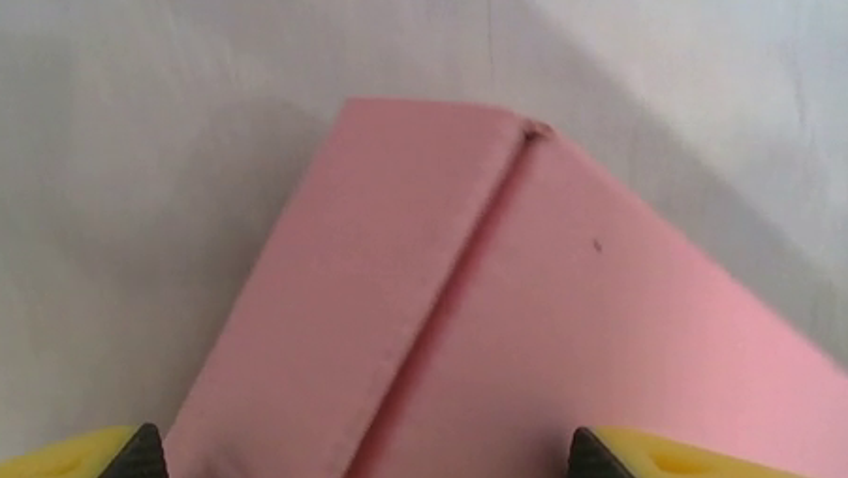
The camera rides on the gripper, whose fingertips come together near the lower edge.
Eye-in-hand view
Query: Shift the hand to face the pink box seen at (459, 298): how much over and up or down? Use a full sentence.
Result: To aim the arm at the pink box seen at (459, 298), jog it 10 millimetres to the right and 27 millimetres up.
